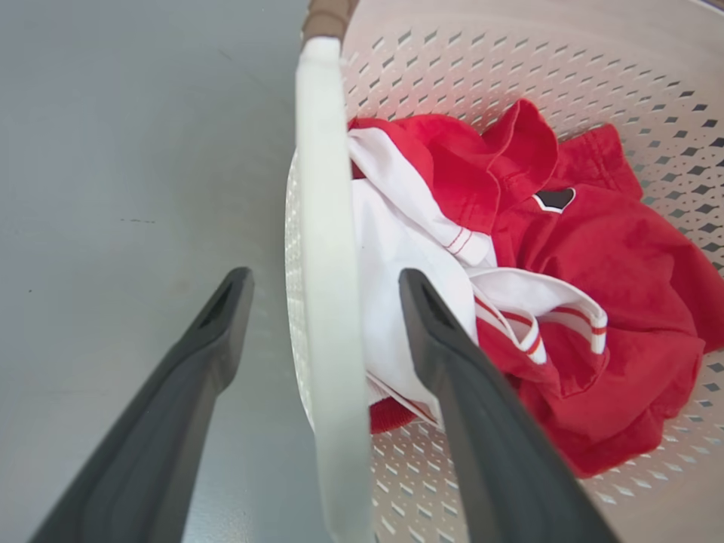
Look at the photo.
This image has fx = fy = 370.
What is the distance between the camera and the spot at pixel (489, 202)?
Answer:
17.1 cm, roughly.
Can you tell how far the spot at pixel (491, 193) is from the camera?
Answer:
Close to 17.0 cm.
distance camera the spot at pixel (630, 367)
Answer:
17.5 cm from the camera.
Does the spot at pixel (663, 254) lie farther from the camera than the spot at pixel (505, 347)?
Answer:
Yep
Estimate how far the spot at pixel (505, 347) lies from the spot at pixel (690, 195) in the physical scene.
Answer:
16.0 cm
